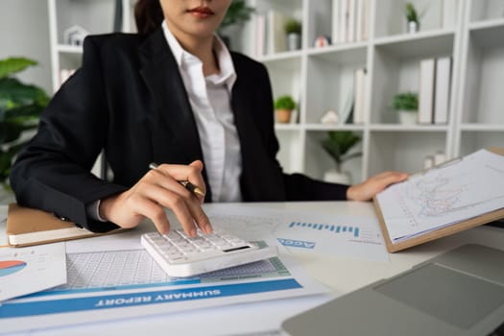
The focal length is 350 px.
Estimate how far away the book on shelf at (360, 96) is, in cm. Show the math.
Endpoints: (361, 68), (358, 123)
Real span ≈ 27.2 cm
Span in the image = √((361 - 358)² + (123 - 68)²) = 55 px
Distance = focal length · real span / span in the image = 350 · 27.2 / 55 = 173.1 cm
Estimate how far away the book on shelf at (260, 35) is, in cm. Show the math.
Endpoints: (261, 13), (260, 56)
Real span ≈ 25.3 cm
Span in the image = √((261 - 260)² + (56 - 13)²) = 43 px
Distance = focal length · real span / span in the image = 350 · 25.3 / 43 = 205.9 cm
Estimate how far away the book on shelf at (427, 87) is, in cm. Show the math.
Endpoints: (428, 59), (425, 124)
Real span ≈ 27.9 cm
Span in the image = √((428 - 425)² + (124 - 59)²) = 65 px
Distance = focal length · real span / span in the image = 350 · 27.9 / 65 = 150.2 cm
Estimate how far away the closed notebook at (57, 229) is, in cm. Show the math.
Endpoints: (10, 204), (121, 231)
Real span ≈ 17.4 cm
Span in the image = √((121 - 10)² + (231 - 204)²) = 114 px
Distance = focal length · real span / span in the image = 350 · 17.4 / 114 = 53.4 cm
